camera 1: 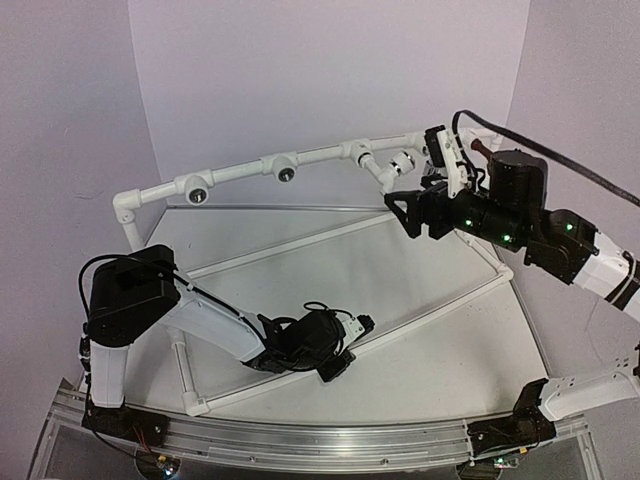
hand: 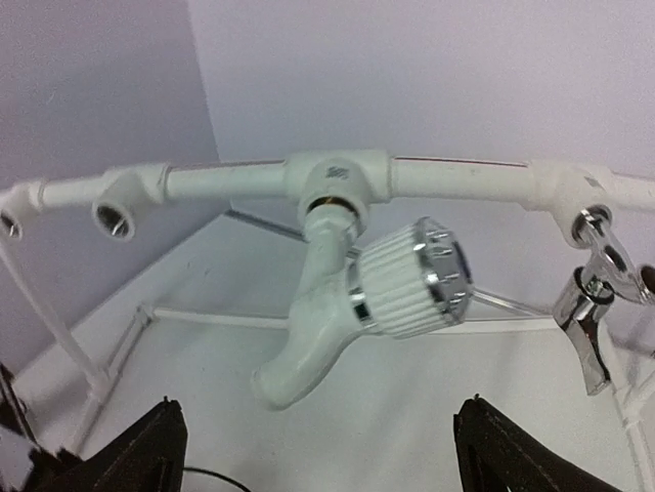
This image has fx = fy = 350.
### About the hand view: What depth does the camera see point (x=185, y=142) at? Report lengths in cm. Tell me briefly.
From where the picture was taken, point (x=185, y=142) is about 83.7 cm away.

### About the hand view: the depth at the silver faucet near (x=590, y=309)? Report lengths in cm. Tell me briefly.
Looking through the camera, the silver faucet near (x=590, y=309) is about 15.7 cm away.

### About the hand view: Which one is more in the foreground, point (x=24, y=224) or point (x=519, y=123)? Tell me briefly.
Between point (x=24, y=224) and point (x=519, y=123), the one that comes first in depth is point (x=24, y=224).

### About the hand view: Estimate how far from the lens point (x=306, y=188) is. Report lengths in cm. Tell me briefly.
The camera sees point (x=306, y=188) at a depth of 19.4 cm.

